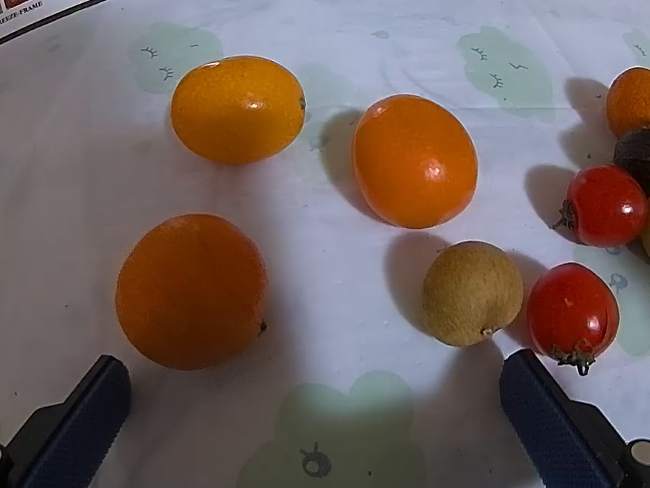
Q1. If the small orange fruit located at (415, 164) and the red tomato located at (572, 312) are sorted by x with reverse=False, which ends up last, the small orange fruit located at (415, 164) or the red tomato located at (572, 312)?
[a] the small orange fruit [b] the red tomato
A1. b

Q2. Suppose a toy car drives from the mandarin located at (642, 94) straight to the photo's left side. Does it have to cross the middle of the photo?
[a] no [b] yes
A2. b

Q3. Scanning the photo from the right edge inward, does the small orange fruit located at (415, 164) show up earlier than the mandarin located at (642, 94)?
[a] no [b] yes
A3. a

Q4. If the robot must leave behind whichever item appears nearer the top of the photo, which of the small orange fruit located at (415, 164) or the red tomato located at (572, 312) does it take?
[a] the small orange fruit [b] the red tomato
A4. b

